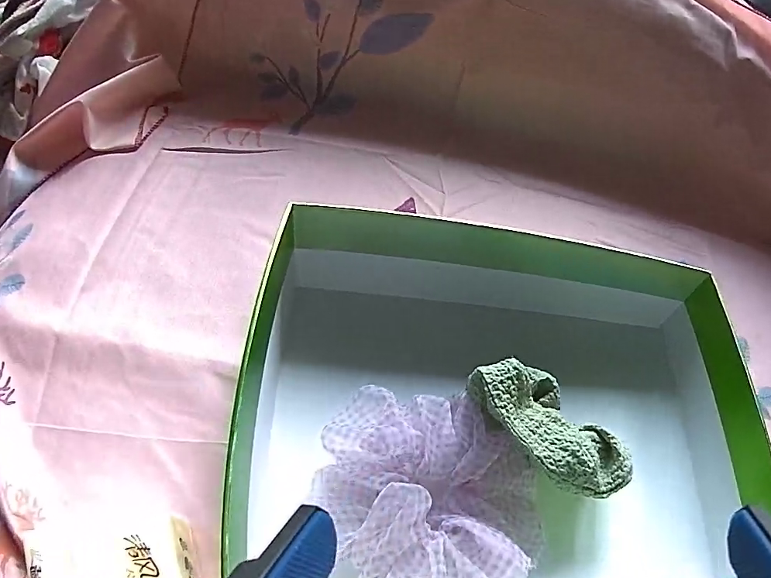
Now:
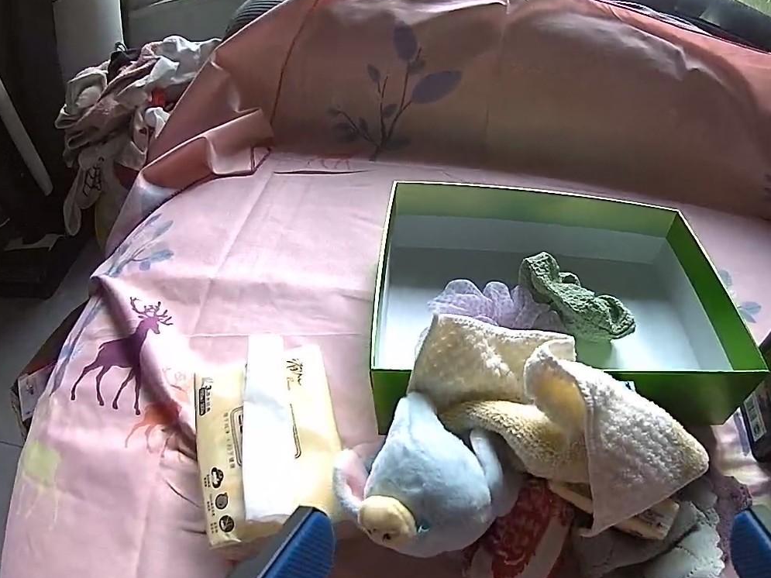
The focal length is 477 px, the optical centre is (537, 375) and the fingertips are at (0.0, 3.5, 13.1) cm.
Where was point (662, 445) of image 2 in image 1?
out of view
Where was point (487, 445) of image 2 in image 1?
out of view
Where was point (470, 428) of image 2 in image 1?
out of view
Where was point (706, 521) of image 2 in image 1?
out of view
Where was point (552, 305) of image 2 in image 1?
[514, 444]
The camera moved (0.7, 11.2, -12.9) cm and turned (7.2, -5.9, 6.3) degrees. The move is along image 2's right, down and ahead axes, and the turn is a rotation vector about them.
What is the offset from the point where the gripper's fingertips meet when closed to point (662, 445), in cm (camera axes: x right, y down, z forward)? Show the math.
In image 1: out of view, so can't triangulate
Depth ≈ 23.4 cm
Right of the camera ≈ 6.3 cm
Down from the camera ≈ 3.6 cm
From the fingertips = (right, down, depth) - fingertips = (6.3, 3.6, 23.4) - (0.0, 3.5, 13.1) = (6.3, 0.1, 10.3) cm
Is that point where the fingertips would close? no
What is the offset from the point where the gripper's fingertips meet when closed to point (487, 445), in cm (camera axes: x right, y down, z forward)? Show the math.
In image 1: out of view, so can't triangulate
Depth ≈ 23.9 cm
Right of the camera = (x - centre x) · depth / focal length = (487 - 537) · 23.9 / 477 = -2.5 cm
Down from the camera = (y - centre y) · depth / focal length = (445 - 375) · 23.9 / 477 = 3.5 cm
From the fingertips = (right, down, depth) - fingertips = (-2.5, 3.5, 23.9) - (0.0, 3.5, 13.1) = (-2.5, 0.0, 10.8) cm
Is that point where the fingertips would close? no
